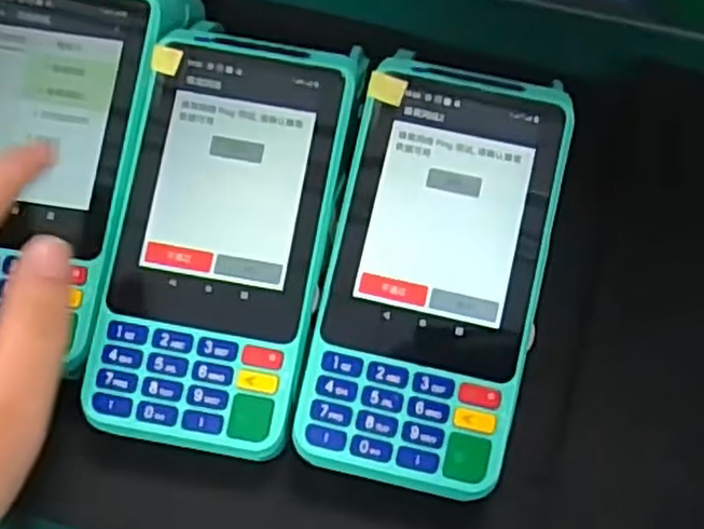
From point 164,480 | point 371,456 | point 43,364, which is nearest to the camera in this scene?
point 43,364

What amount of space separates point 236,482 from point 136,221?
0.333 feet

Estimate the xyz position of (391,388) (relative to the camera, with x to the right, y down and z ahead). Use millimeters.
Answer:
(14, 42, 262)

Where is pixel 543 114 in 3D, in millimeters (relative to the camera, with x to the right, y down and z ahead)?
(68, -53, 272)

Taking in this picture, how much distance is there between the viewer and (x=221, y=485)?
0.29m

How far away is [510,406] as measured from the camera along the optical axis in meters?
0.26

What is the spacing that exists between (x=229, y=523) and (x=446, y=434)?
8.8 cm

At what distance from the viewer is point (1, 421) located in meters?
0.22

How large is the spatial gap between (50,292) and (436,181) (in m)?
0.13

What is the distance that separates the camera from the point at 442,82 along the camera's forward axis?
0.919 ft

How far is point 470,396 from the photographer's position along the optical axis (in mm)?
260

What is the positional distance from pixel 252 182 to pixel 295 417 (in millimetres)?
84

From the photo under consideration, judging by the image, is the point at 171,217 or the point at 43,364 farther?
the point at 171,217

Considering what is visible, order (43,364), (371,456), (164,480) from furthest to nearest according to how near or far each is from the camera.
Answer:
(164,480) > (371,456) > (43,364)

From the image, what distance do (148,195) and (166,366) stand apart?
0.202 ft

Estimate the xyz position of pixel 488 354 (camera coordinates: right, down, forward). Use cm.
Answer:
(4.7, 3.1, 26.2)

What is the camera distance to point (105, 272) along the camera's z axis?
10.90 inches

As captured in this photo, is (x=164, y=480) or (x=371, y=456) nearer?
(x=371, y=456)

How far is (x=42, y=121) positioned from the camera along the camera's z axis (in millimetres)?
289

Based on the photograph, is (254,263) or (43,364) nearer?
(43,364)

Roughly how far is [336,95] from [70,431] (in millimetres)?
157

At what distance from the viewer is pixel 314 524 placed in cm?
27.8

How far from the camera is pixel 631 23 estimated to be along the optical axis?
39.3 cm
